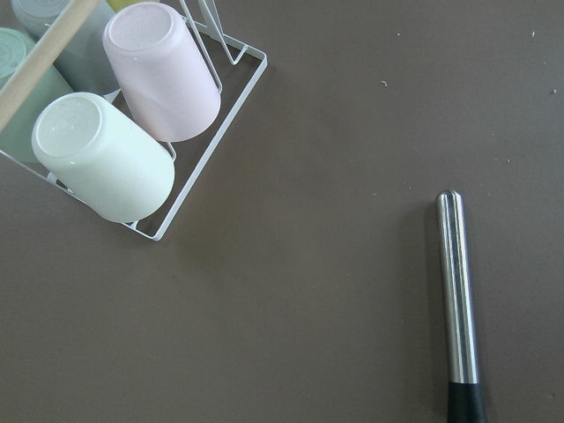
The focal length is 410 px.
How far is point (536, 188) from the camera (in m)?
0.405
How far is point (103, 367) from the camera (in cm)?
37.8
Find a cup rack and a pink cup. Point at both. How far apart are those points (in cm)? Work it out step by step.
Cup rack: pixel (157, 233), depth ≈ 39.9 cm
Pink cup: pixel (165, 79), depth ≈ 28.7 cm
Difference in the image plane ≈ 12.0 cm
Depth difference = 39.9 − 28.7 = 11.2 cm
Distance = √(difference in the image plane² + depth difference²) = √(12.0² + 11.2²) = 16.4 cm
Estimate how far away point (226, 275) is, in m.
0.395
